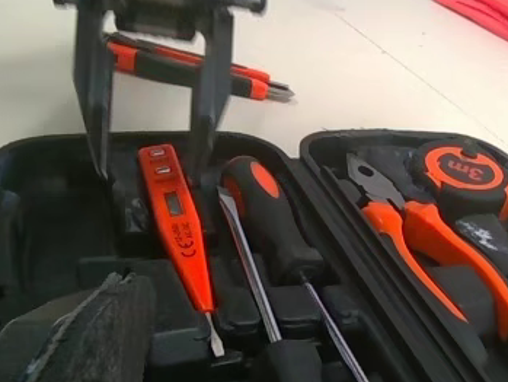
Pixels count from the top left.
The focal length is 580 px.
In this picture, how far from the camera is the handle at (x=264, y=209)?
A) 23 inches
B) 10 inches
B) 10 inches
Depth of the screwdriver at (x=173, y=209) from the viewer?
A) 16 inches
B) 10 inches
C) 4 inches
D) 6 inches
B) 10 inches
Exceeds 0.37 inches in width: the handle at (x=264, y=209)?
A) No
B) Yes
B) Yes
